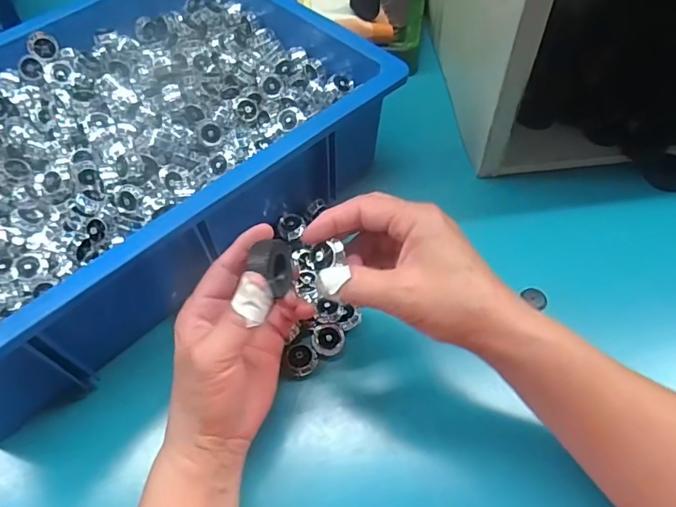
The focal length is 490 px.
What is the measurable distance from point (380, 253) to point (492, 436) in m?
0.193

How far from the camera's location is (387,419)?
1.412ft

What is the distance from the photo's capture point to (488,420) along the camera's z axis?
41.6 centimetres

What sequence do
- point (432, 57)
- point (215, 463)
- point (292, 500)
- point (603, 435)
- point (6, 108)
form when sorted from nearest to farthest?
point (603, 435), point (215, 463), point (292, 500), point (6, 108), point (432, 57)

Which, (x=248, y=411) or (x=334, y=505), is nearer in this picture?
(x=248, y=411)

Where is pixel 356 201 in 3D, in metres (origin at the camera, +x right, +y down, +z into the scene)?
(0.011, -0.032, 0.302)

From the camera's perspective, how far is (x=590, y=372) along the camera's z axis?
10.50 inches

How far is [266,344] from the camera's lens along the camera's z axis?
0.336 metres

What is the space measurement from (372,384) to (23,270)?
0.311 m

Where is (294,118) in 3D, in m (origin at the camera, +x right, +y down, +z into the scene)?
(-0.041, -0.126, 0.460)

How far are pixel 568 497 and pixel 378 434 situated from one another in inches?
5.92

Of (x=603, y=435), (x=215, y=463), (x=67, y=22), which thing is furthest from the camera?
(x=67, y=22)

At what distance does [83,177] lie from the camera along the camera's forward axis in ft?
1.407

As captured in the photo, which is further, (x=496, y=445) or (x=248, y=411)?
(x=496, y=445)

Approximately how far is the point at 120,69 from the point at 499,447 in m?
0.489

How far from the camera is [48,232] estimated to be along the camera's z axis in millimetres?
429

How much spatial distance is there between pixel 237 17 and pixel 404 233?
0.378m

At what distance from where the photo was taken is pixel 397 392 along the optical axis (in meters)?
0.449

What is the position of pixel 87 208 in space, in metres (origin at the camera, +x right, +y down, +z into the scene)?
(-0.213, -0.039, 0.418)

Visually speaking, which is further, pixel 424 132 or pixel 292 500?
pixel 424 132

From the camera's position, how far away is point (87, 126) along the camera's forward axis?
443 millimetres

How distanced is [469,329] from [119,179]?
12.55 inches

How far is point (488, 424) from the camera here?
413mm
